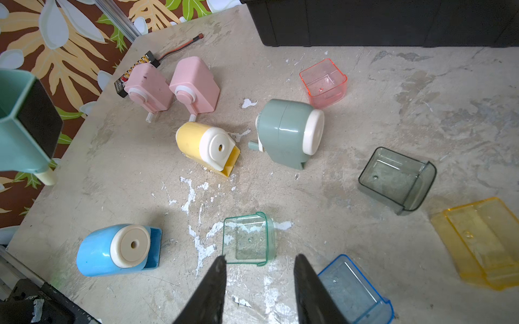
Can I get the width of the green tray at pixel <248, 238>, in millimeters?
77
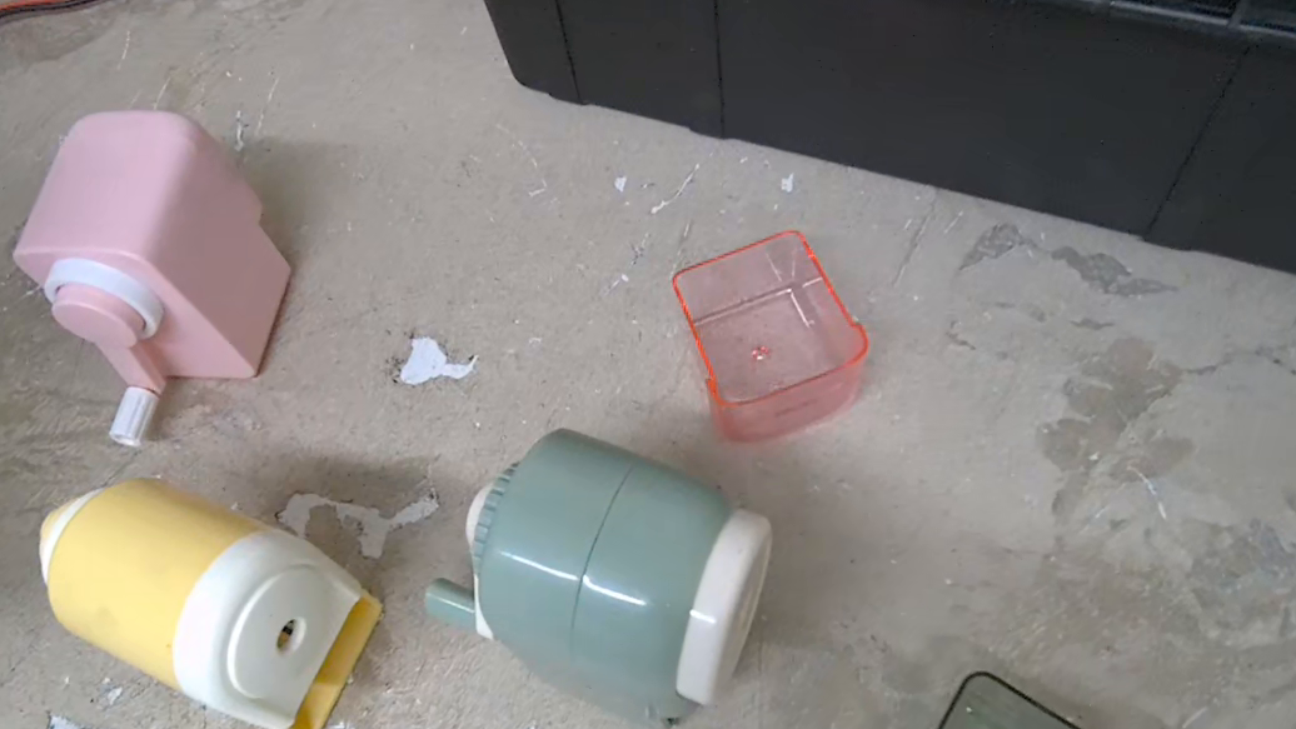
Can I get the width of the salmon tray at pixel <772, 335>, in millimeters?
59
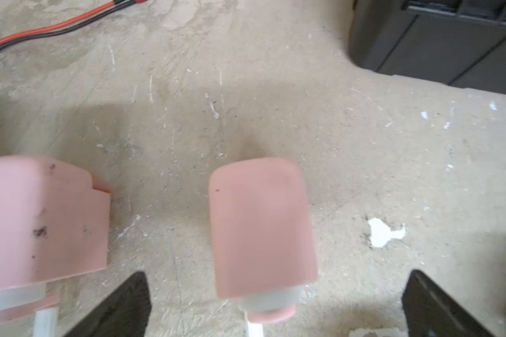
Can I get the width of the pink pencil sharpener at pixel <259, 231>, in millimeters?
52
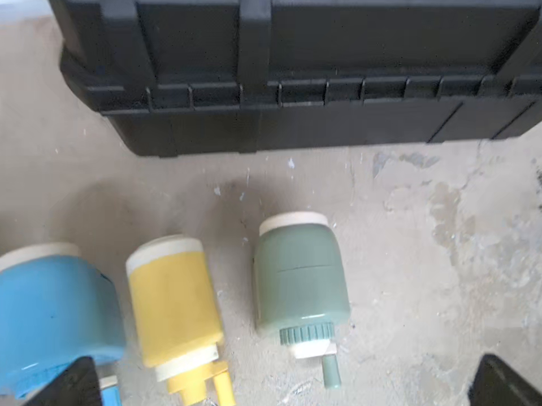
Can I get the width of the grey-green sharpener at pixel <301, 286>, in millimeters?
58
